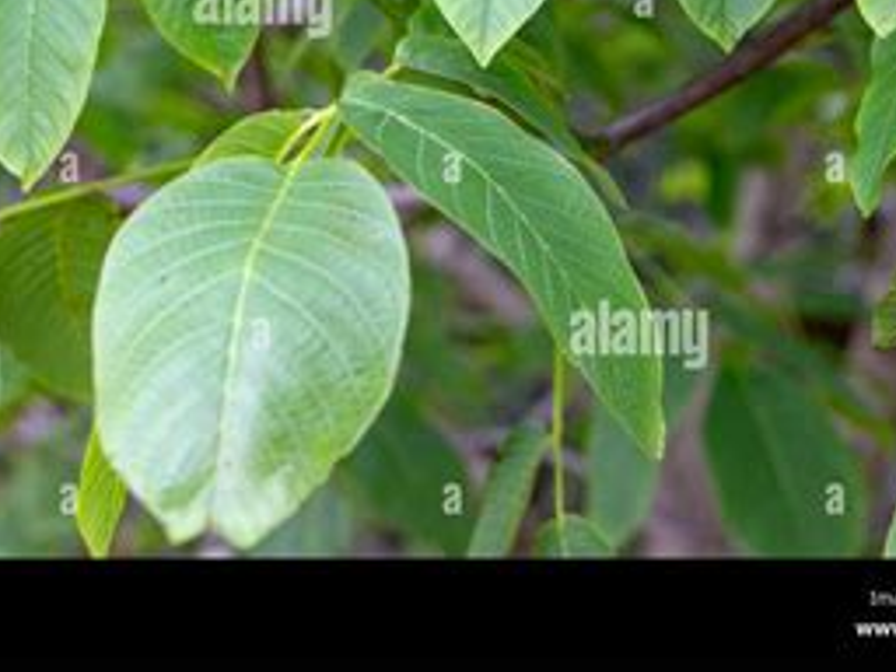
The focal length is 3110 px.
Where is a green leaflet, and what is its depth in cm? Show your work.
Location: (246, 341)
Edge pixels: (173, 540), (316, 162)
Size in the image = √((316 − 173)² + (540 − 162)²) = 404 px
Real size ≈ 10.3 cm
Distance from the camera = focal length × real size ÷ size in the image = 3110 × 10.3 ÷ 404 = 79.3 cm
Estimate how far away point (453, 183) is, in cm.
86.4
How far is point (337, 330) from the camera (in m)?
0.788
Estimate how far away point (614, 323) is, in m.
0.876
